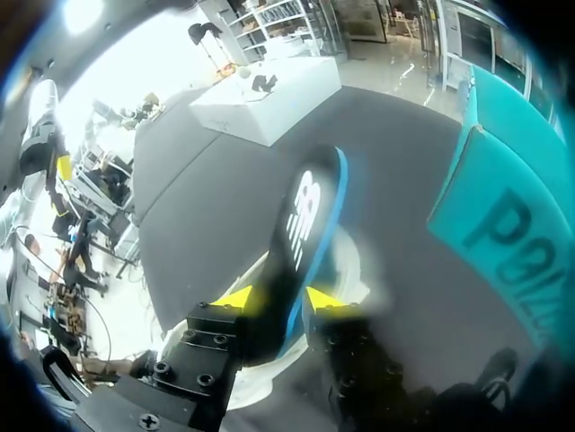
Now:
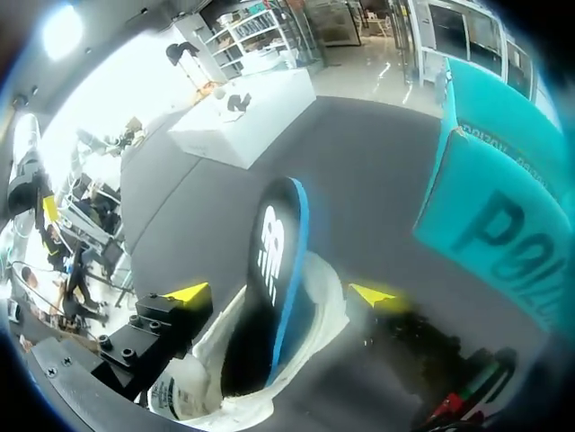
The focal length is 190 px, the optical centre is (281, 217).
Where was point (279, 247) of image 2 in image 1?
[313, 208]
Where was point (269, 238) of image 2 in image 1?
[302, 201]
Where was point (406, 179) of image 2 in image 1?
[424, 174]
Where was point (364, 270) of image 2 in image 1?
[378, 254]
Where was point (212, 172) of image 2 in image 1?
[232, 147]
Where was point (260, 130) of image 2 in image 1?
[286, 110]
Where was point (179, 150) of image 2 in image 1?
[198, 125]
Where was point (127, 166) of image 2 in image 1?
[142, 139]
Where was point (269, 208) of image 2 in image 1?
[307, 172]
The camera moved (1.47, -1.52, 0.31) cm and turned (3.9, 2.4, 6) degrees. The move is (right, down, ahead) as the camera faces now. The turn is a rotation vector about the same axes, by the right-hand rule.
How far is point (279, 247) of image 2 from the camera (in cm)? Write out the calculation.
In image 1: (313, 208)
Lens distortion: small
Without the rotation = (313, 208) rotated by (-3.9, -2.4, -6) degrees = (304, 218)
Disparity in y = 218 - 247 = -29 px
Pixels from centre = 218 - 217 = 1 px
Depth = (focal length * move down - pixels from centre * move ahead) / disparity = (190 * (-1.52) - 1 * 0.31) / (-29) = (-288.8 - 0.31) / (-29) = -289.11 / (-29) = 10.0 cm
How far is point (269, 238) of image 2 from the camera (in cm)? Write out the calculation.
In image 1: (302, 201)
Lens distortion: small
Without the rotation = (302, 201) rotated by (-3.9, -2.4, -6) degrees = (293, 212)
Disparity in y = 212 - 238 = -26 px
Pixels from centre = 212 - 217 = -5 px
Depth = (focal length * move down - pixels from centre * move ahead) / disparity = (190 * (-1.52) - (-5) * 0.31) / (-26) = (-288.8 - (-1.55)) / (-26) = -287.25 / (-26) = 11.0 cm
